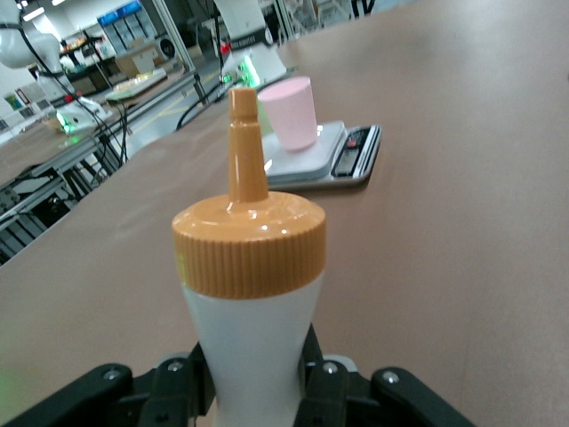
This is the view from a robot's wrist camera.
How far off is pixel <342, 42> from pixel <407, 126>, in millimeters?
793mm.
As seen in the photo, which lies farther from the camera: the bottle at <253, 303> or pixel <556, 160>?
Pixel <556, 160>.
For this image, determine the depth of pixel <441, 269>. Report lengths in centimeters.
30.1cm.
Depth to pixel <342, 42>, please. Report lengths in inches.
46.4in.
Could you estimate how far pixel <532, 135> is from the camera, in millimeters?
411mm.
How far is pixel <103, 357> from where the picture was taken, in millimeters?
351mm.
